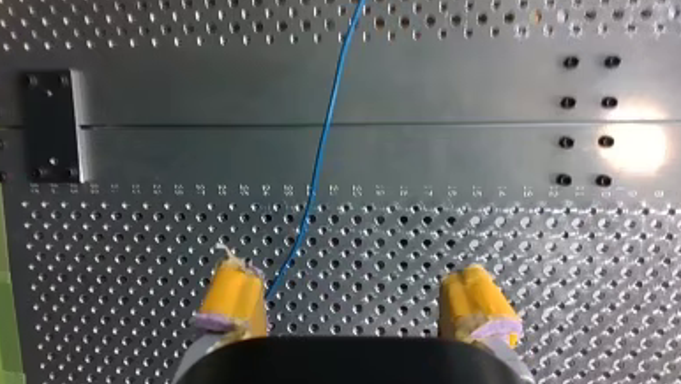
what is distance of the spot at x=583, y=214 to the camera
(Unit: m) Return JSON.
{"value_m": 0.428}
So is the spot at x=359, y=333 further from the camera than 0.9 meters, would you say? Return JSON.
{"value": false}
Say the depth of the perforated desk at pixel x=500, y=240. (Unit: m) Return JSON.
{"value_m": 0.441}
